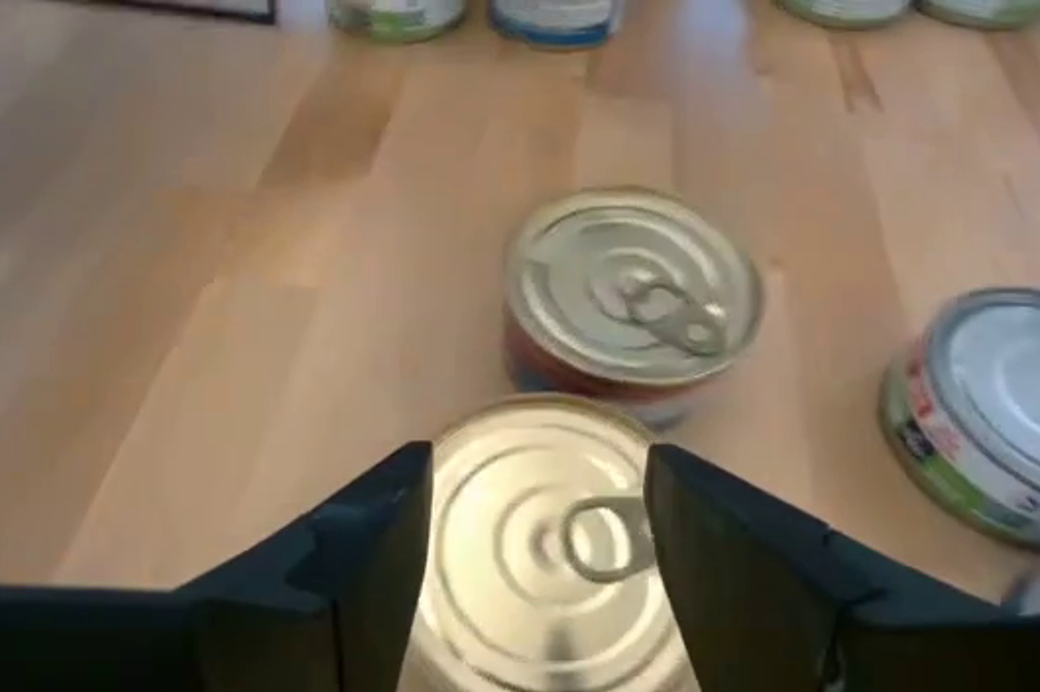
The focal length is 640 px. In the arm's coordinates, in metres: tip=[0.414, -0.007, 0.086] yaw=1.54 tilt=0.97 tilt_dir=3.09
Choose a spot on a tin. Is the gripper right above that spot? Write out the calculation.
Tin: at (987, 390)
Spot straight below the gripper: (505, 574)
Offset right in the picture ≈ 0.153 m
Offset up in the picture ≈ 0.060 m
Picture right, in the arm's axes = (cos(yaw), sin(yaw)) = (cos(1.54), sin(1.54)) = (0.031, 1.000)
Picture up, in the arm's axes = (-sin(yaw), cos(yaw)) = (-1.000, 0.031)
Move = offset right × picture right + offset up × picture up = 0.153 × (0.031, 1.000) + 0.060 × (-1.000, 0.031) = (-0.055, 0.155) m
Target = tip + move = (0.414, -0.007) + (-0.055, 0.155) = (0.359, 0.148) m
Length of the move = √((-0.055)² + 0.155²) = 0.164 m
Lined up (within 0.02 m)? 0.164 ≥ 0.02, so no
